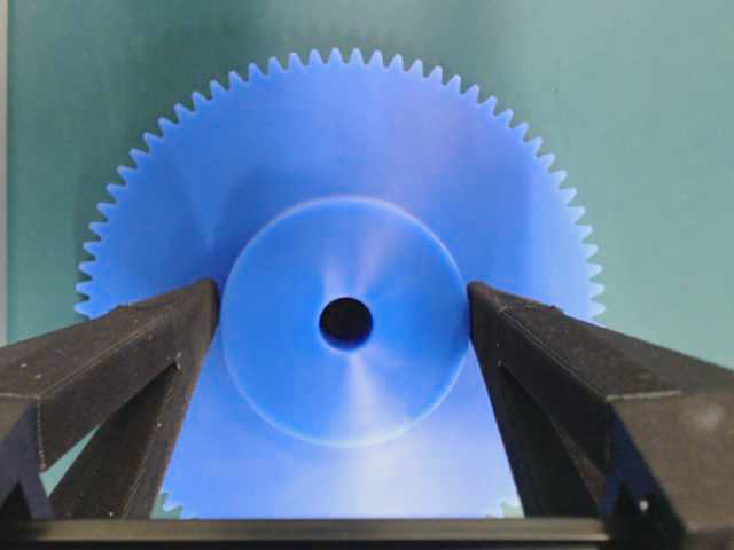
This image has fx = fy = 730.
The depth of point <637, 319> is 0.19m.
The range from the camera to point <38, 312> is 0.18m.
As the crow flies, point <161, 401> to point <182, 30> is 0.08m.
